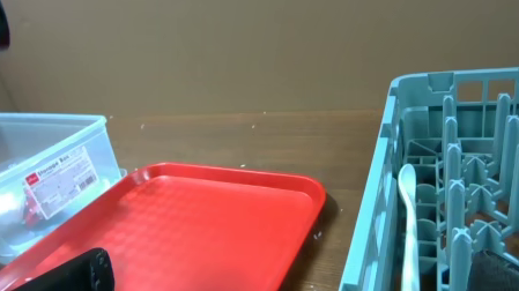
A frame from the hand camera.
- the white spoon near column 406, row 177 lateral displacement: Right 105 mm.
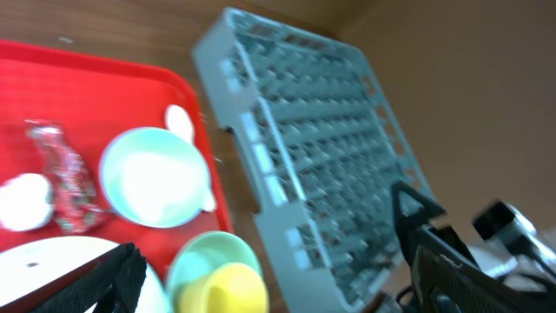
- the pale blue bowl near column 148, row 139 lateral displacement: Left 157 mm.
